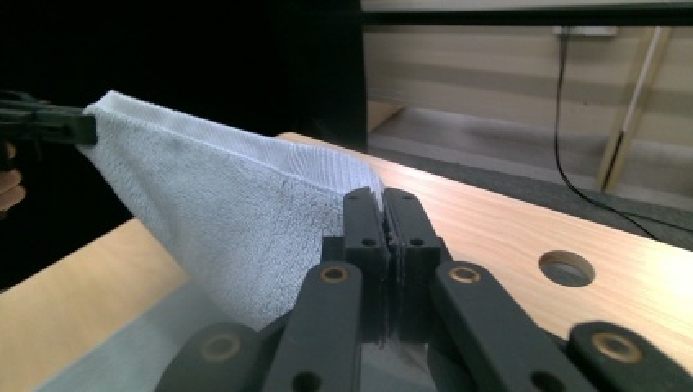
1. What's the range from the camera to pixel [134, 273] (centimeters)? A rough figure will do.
46 cm
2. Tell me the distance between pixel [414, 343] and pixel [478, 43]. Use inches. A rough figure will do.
60 in
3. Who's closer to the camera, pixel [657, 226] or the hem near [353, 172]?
The hem near [353, 172]
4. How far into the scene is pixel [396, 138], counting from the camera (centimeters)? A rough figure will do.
203 cm
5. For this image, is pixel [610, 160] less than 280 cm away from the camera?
Yes
